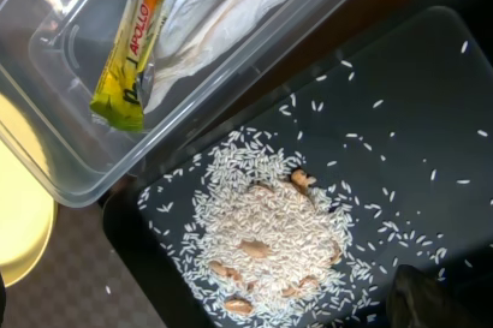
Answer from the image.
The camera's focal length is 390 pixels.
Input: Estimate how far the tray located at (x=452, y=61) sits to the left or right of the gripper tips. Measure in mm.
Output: Right 155 mm
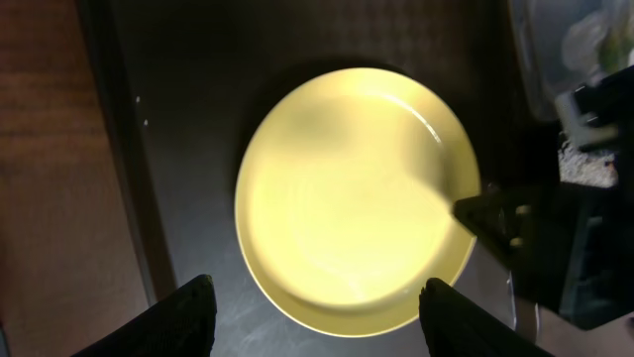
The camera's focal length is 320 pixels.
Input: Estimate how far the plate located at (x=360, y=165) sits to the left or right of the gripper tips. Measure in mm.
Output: Right 30 mm
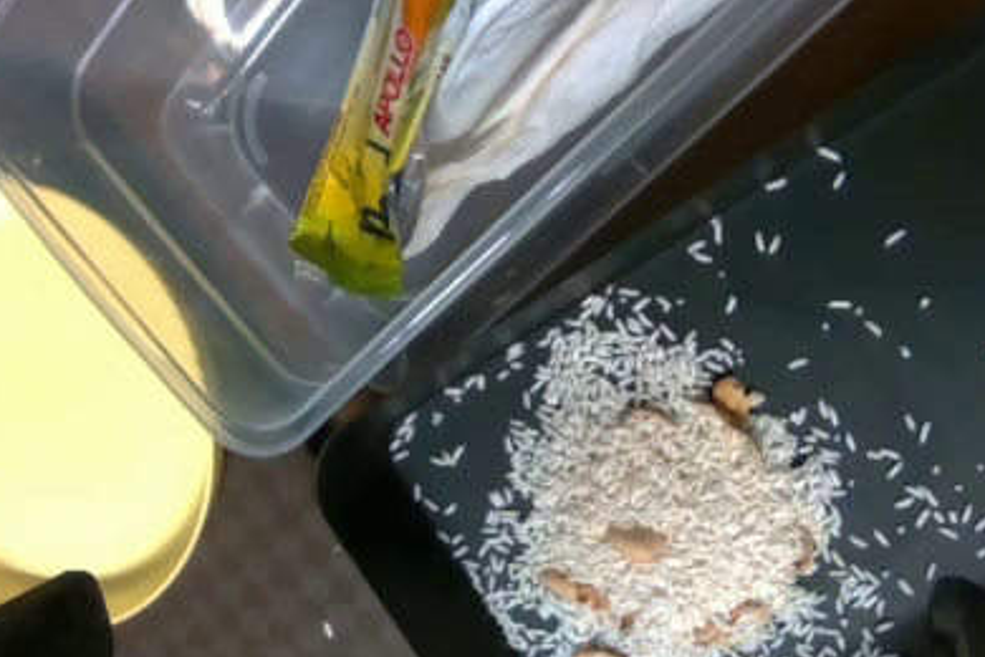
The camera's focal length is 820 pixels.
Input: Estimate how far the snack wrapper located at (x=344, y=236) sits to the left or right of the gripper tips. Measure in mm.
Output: Left 47 mm
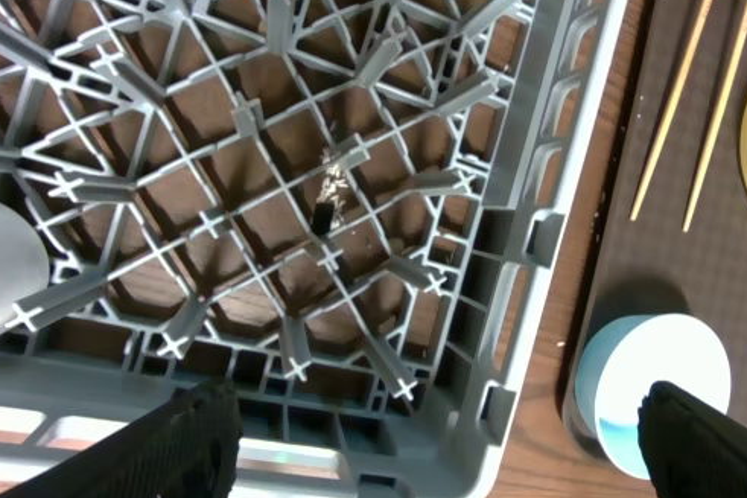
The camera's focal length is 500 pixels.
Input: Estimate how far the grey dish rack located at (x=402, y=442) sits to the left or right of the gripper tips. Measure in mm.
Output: Left 23 mm
